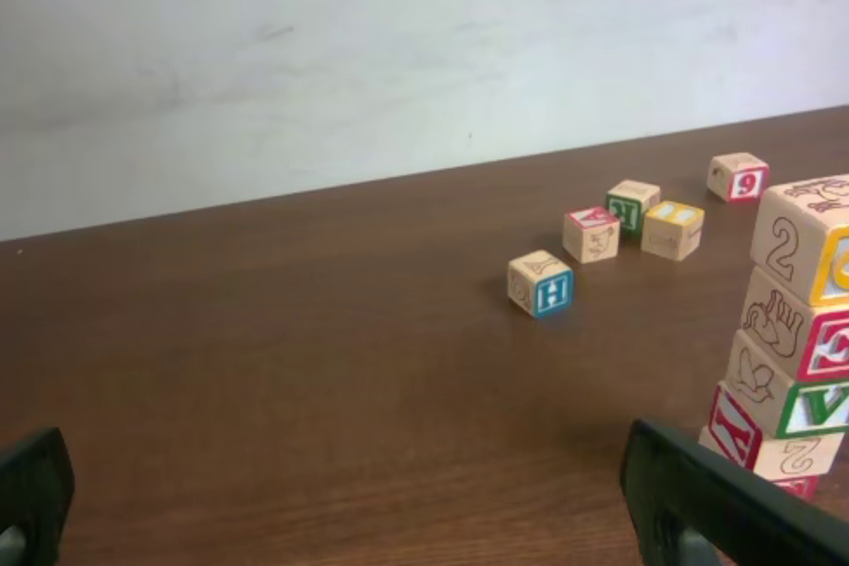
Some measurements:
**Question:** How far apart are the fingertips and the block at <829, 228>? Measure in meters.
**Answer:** The fingertips are 0.165 m from the block at <829, 228>.

